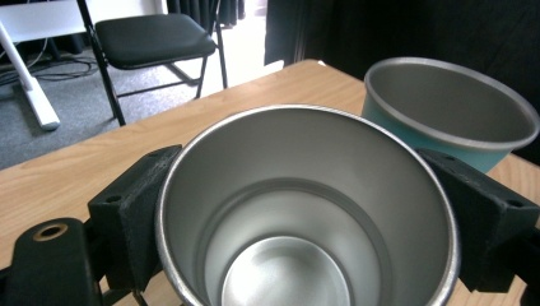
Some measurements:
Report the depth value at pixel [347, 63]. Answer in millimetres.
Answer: Around 1463mm.
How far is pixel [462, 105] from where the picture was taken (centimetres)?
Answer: Roughly 17.2cm from the viewpoint.
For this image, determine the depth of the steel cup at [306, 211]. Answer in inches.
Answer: About 4.6in.
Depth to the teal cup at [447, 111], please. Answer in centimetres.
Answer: Estimated at 17.9cm.
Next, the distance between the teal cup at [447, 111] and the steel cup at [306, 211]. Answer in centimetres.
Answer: approx 12.9cm
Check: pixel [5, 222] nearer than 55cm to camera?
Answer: yep
